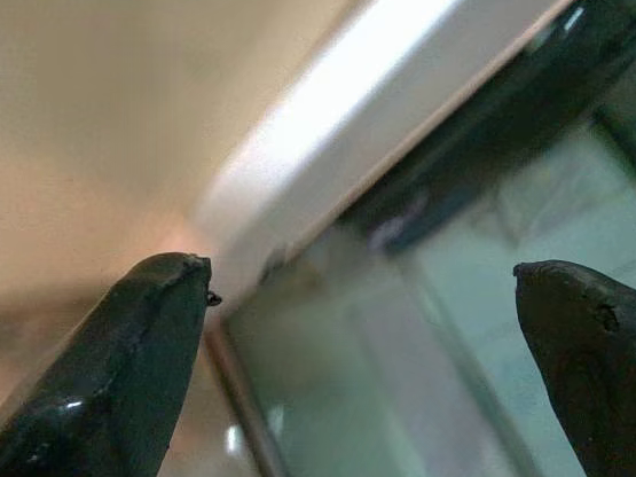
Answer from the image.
Query: camera to the spot at (133,401) distance pls
(Unit: cm)
Result: About 6.6 cm.
Query: dist the spot at (267,408) to the spot at (133,401)? (Unit: cm)
Result: About 86.7 cm.
Query: What's the range from the camera to the spot at (93,327)? (Unit: cm)
Result: About 6.9 cm.
Query: What's the length of the vector from the spot at (162,292) to the spot at (93,327)? (Unit: cm)
Result: About 1.1 cm.
Query: I'd like to know the distance between the spot at (188,364) and the spot at (71,435). (Unit: cm)
Result: About 3.7 cm.
